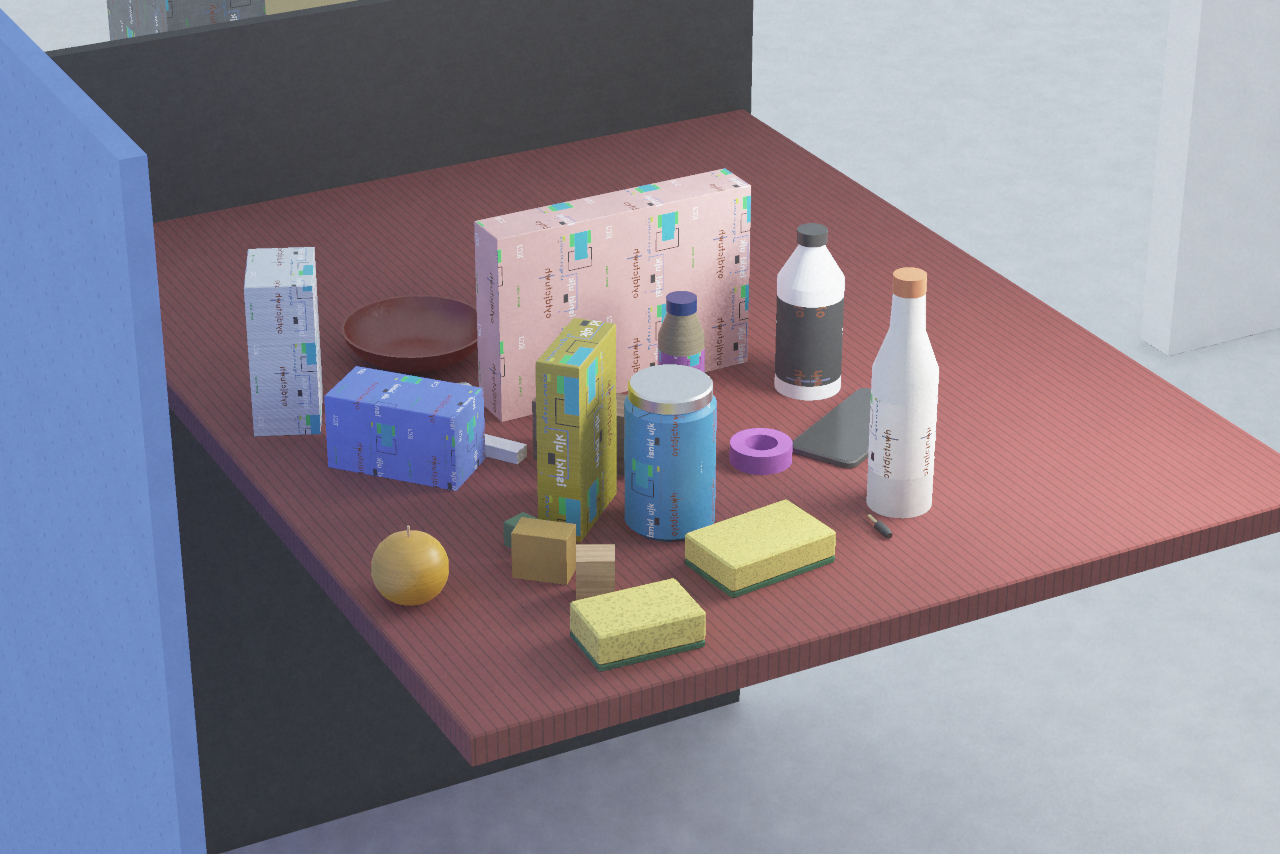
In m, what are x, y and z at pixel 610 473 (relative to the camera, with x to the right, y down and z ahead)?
(-0.027, 0.043, 2.603)

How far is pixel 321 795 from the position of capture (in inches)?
143.45

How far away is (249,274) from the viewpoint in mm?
2686

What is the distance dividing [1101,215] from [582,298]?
2.870 metres

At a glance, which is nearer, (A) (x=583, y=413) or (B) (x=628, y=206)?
(A) (x=583, y=413)

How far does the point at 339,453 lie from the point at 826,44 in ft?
12.484

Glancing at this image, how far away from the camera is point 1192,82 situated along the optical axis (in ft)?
15.288

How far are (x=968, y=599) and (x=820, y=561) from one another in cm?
13.6

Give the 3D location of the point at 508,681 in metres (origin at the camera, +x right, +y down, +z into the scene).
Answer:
(-0.109, 0.211, 2.344)

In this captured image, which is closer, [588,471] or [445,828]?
[588,471]

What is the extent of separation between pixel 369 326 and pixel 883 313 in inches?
21.24

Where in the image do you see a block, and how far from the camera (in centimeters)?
(543, 550), 247.3 centimeters

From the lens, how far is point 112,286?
6.534ft

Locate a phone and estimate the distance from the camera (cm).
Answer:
(839, 433), 272.2 cm

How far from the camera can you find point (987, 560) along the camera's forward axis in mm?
2522

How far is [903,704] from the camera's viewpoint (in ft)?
12.842

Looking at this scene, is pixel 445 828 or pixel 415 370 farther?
pixel 445 828

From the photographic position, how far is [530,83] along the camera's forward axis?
3.354 meters

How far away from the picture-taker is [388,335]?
9.572 ft
